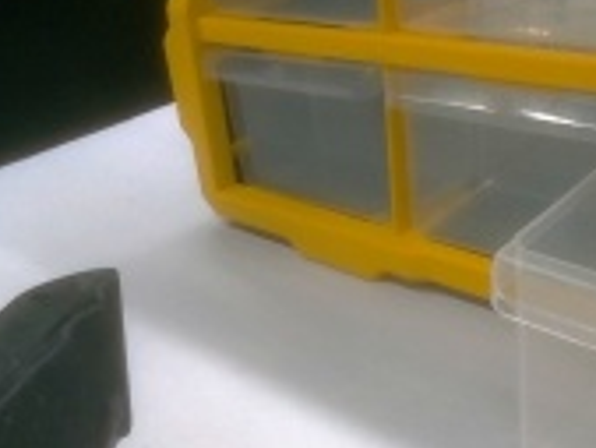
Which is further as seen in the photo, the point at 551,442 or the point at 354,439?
the point at 354,439

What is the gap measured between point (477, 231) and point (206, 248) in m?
0.160

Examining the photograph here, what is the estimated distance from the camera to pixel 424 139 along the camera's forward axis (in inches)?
13.22

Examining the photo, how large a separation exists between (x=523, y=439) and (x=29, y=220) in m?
0.363

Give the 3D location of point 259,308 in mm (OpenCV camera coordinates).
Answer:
(-18, 40, 364)

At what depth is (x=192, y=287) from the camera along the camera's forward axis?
0.390 meters

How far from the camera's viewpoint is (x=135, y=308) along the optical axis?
0.378 metres

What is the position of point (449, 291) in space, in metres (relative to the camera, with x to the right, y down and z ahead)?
(0.072, 0.032, 0.357)

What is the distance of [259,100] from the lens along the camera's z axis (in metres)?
0.404

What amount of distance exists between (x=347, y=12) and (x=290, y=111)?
0.068m

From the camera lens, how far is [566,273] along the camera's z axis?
17.1 centimetres

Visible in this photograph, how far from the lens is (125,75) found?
2.128 feet

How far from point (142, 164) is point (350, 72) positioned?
253 mm

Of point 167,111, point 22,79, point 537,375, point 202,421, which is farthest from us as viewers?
point 167,111

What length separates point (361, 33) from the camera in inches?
13.07

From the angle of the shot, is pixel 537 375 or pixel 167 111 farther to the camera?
pixel 167 111

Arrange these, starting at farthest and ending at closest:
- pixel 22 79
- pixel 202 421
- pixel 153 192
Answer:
pixel 22 79 > pixel 153 192 > pixel 202 421

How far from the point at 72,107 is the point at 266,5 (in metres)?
0.301

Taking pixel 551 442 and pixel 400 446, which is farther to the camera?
pixel 400 446

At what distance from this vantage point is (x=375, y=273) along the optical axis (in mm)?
370

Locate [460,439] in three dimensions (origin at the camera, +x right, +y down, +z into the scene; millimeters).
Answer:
(59, 78, 269)

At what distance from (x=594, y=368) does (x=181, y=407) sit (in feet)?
0.576

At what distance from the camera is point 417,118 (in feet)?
1.093
